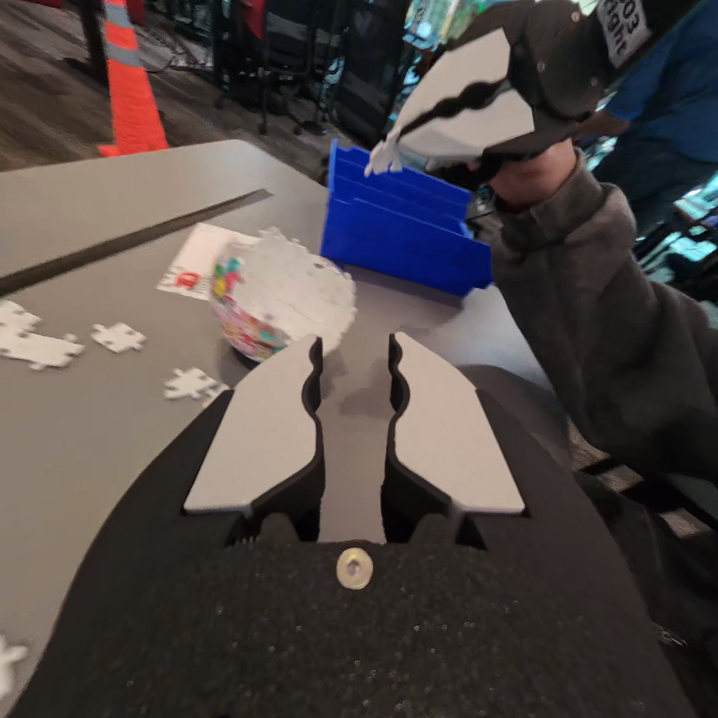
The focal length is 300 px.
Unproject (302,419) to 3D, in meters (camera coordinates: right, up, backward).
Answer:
(-0.015, -0.016, -0.083)

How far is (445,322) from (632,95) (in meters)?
1.325

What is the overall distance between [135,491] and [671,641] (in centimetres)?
46.6

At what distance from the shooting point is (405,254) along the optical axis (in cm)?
46.1

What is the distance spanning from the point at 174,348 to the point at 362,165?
45.9 cm

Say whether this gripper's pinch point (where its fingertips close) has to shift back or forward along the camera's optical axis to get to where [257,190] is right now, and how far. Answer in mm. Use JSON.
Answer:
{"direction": "forward", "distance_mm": 380}

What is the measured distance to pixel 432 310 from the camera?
0.475m

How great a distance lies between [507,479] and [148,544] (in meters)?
0.073

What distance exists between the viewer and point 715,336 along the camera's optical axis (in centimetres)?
30.4

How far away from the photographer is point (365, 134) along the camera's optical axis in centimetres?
189.3

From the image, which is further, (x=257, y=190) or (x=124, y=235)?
(x=257, y=190)

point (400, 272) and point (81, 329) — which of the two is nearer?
point (81, 329)

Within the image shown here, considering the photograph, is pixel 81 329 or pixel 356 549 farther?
pixel 81 329

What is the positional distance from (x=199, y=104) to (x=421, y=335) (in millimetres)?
3042

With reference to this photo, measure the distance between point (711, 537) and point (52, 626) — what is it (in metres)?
0.603

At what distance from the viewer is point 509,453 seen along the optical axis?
7.3 centimetres

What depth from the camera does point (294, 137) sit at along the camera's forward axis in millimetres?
2605

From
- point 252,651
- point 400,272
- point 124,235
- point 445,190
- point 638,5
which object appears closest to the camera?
point 252,651

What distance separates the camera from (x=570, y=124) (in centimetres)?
20.6

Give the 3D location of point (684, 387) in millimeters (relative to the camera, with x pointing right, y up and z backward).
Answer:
(324, -28, -300)

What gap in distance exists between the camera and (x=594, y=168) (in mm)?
1280

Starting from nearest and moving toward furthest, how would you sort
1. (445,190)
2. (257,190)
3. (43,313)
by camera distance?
(43,313) < (257,190) < (445,190)

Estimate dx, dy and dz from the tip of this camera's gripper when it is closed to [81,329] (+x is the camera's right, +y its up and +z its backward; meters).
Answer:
(-0.247, 0.017, -0.126)

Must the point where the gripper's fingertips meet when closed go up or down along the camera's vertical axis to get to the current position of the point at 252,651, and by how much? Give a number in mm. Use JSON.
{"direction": "down", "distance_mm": 49}

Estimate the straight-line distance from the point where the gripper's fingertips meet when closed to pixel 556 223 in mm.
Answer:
262

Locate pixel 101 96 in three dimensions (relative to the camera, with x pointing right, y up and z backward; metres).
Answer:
(-1.623, 1.656, -1.901)

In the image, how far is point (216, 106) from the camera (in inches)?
93.54
